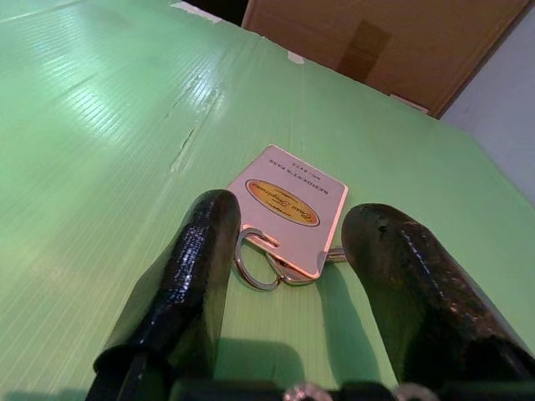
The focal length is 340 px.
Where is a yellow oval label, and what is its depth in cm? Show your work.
Location: (276, 198)
Edges: (245, 183), (318, 222)
Size in pixels = √((318 − 245)² + (222 − 183)²) = 83 px
True size ≈ 4.0 cm
Depth = focal length × true size ÷ size in pixels = 340 × 4.0 ÷ 83 = 16.4 cm
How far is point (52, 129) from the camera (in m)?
0.149
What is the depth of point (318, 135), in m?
0.268
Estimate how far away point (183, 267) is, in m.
0.064
